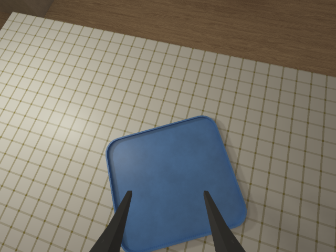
[request] farther from camera: pixel [293, 211] or pixel [235, 33]?
[reply] Pixel [235, 33]
[request] Quick sanity check: pixel [109, 26] more than 300 centimeters out from the camera? (yes/no)
[reply] No
[request] Quick sanity check: the tray located at [172, 183] more than 60 centimeters out from the camera? (yes/no)
[reply] No
[request] What's the camera depth reading for pixel [307, 105]? Round it.
[reply] 38 centimeters
[request] pixel [57, 212] further than 90 centimeters from cam
(yes/no)
[reply] No
[request] Distance, pixel [5, 149] to the tray located at [172, 183]? Round it.
[reply] 45 centimeters
[request] How far into the scene is pixel [5, 149], counting from the camera? Round it.
[reply] 40 centimeters
